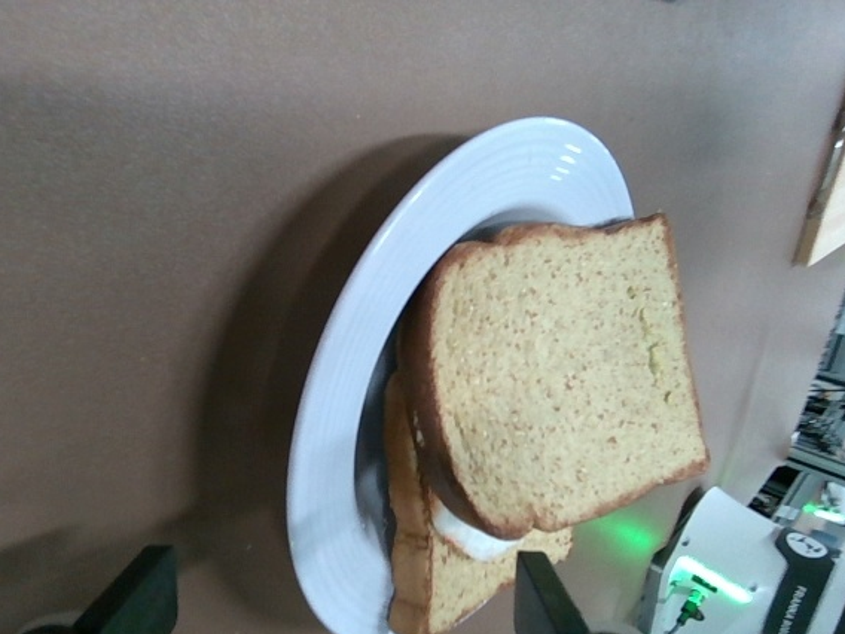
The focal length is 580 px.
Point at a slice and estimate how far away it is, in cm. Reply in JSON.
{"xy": [545, 357], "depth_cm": 20.8}
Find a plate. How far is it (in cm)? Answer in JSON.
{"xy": [537, 167], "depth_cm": 20.3}
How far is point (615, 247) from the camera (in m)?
0.23
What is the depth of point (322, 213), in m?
0.19
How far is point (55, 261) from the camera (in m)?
0.14
